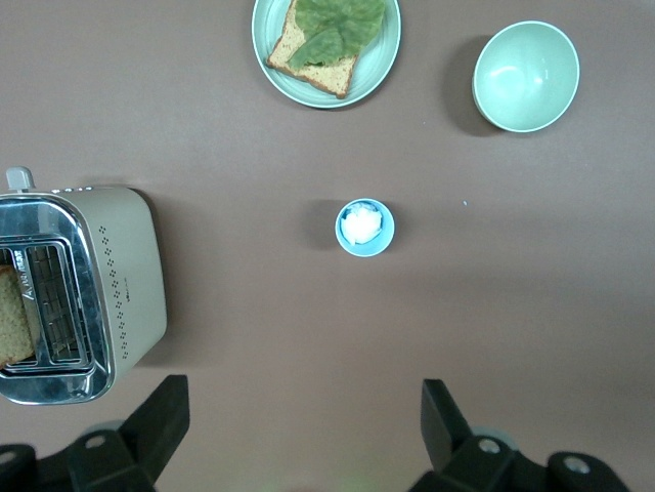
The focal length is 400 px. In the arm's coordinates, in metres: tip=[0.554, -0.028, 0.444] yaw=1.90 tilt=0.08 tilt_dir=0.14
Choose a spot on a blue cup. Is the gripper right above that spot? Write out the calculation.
Blue cup: at (374, 246)
Going straight down, the gripper lands at: (328, 243)
Error right in the image ~ 0.065 m
Error up in the image ~ 0.003 m
Image right, in the arm's axes = (cos(yaw), sin(yaw)) = (cos(1.90), sin(1.90)) = (-0.323, 0.946)
Image up, in the arm's axes = (-sin(yaw), cos(yaw)) = (-0.946, -0.323)
Move = error right * image right + error up * image up = 0.065 * (-0.323, 0.946) + 0.003 * (-0.946, -0.323) = (-0.024, 0.061) m
Target = tip + move = (0.554, -0.028) + (-0.024, 0.061) = (0.530, 0.033) m
Length of the move = sqrt((-0.024)**2 + 0.061**2) = 0.066 m
Lined up (within 0.02 m)? 0.066 >= 0.02, so no
